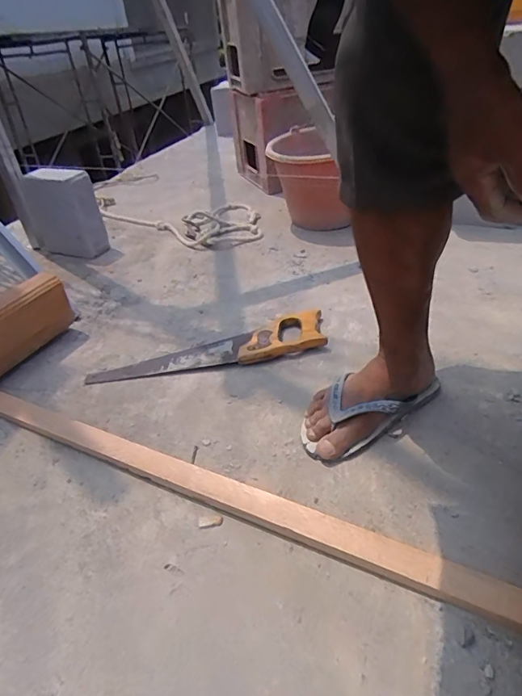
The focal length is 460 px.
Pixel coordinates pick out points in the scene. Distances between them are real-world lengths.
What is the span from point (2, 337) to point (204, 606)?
21.83 inches

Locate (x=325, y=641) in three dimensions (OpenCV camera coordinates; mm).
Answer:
(60, 274, 425)

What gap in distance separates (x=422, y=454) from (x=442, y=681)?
9.87 inches

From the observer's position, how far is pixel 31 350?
82.3 cm

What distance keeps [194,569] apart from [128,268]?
79.5 centimetres

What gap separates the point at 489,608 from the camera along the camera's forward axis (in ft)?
1.369

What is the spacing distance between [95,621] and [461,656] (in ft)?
1.153

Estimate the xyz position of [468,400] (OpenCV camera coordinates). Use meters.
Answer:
(0.297, 0.076, 0.653)

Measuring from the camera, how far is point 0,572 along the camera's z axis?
51.3 centimetres

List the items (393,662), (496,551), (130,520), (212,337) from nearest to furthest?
(393,662)
(496,551)
(130,520)
(212,337)

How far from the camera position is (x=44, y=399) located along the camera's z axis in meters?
0.731

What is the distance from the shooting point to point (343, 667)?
16.06 inches

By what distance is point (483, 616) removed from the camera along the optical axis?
427 mm

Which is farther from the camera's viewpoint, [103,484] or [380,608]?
[103,484]

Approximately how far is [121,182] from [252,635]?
162.1 cm

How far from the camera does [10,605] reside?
48.6 cm

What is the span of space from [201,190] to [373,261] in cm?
112.9

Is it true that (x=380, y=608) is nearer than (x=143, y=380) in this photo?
Yes

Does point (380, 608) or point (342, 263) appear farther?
point (342, 263)

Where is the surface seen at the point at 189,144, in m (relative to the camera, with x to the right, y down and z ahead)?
(-0.334, -0.954, 2.129)

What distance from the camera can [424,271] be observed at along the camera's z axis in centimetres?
53.4

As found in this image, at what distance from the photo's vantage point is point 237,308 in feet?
2.961

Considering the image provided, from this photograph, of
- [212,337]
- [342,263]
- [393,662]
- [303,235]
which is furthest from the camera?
[303,235]
